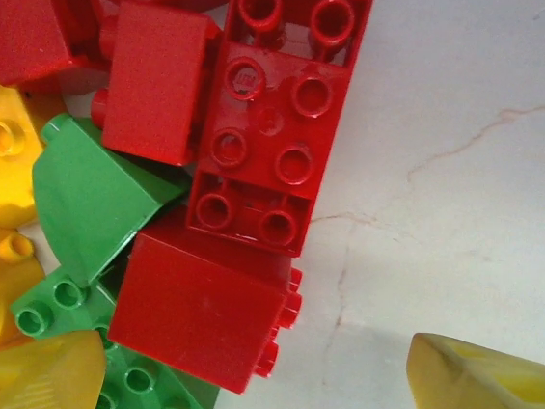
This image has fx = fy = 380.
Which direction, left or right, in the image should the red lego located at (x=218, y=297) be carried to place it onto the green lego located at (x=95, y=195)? Left.
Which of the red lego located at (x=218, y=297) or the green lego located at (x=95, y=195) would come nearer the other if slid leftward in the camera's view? The red lego.
